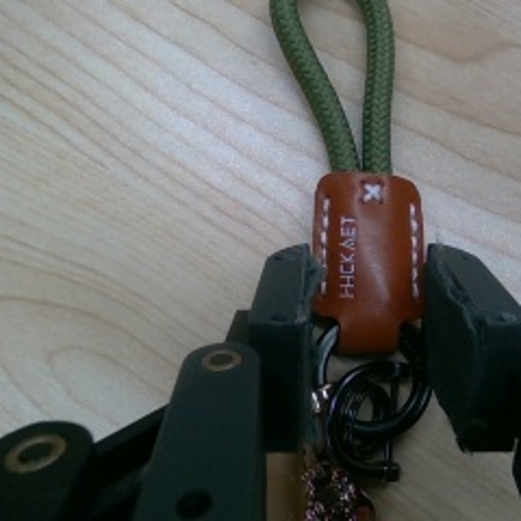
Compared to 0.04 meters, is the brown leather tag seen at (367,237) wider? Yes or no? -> No.
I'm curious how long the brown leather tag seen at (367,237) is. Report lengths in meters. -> Around 0.034 meters, longest side.
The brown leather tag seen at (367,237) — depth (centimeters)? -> The brown leather tag seen at (367,237) sits about 8.9 centimeters away.
